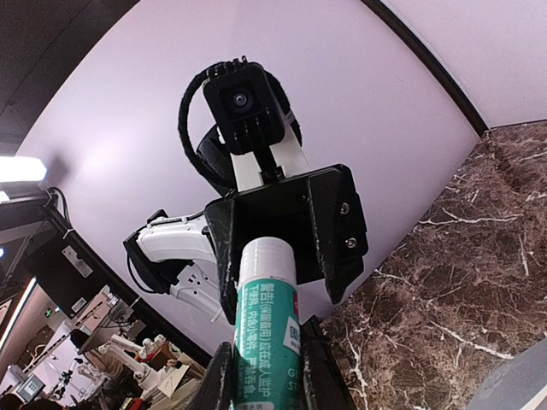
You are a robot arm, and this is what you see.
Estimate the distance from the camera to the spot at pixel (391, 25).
Roughly 0.649 metres.
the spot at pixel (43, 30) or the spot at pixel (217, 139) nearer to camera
The spot at pixel (217, 139) is nearer.
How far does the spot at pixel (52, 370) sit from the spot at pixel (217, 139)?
Somewhere around 3.897 metres.
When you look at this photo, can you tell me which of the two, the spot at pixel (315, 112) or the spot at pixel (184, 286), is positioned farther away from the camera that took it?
I'd go with the spot at pixel (315, 112).
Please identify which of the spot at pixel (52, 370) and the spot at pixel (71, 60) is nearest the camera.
The spot at pixel (71, 60) is nearer.
